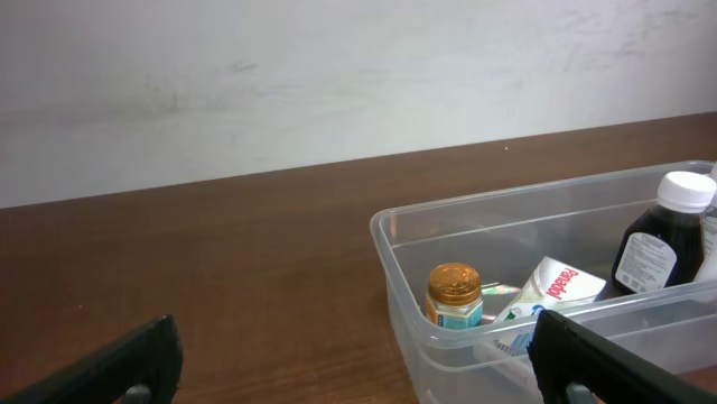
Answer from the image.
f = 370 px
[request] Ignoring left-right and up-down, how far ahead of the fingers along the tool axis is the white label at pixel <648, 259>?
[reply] About 0.175 m, forward only.
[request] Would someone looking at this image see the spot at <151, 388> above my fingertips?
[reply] No.
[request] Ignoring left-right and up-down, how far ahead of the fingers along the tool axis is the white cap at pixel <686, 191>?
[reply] About 0.170 m, forward only.
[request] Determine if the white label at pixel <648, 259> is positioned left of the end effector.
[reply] No
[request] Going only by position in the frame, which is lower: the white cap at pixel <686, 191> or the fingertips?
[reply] The fingertips are lower in the frame.
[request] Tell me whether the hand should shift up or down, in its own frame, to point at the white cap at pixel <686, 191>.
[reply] For pointing at the white cap at pixel <686, 191>, the required vertical shift in the end effector's frame is down.
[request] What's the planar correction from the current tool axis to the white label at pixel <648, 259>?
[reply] Move the gripper 0.238 m to the right and 0.100 m down.
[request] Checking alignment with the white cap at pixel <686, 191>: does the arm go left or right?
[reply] Should be right.
